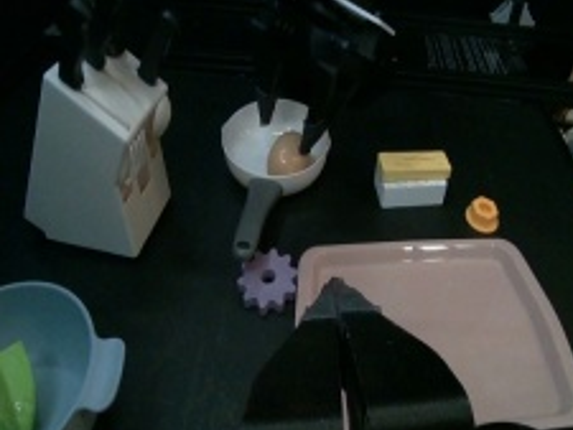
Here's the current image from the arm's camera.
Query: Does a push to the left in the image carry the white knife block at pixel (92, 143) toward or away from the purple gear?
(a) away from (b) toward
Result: (a)
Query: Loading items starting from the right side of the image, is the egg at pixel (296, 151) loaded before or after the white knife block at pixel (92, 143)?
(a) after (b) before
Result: (b)
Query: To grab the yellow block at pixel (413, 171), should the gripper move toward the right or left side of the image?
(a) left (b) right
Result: (b)
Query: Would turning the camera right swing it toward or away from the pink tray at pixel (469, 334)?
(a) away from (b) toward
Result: (b)
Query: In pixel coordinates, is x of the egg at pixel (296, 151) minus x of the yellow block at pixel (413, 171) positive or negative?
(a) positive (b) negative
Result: (b)
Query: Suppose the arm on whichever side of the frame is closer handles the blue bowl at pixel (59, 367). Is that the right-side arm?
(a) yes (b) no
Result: (b)
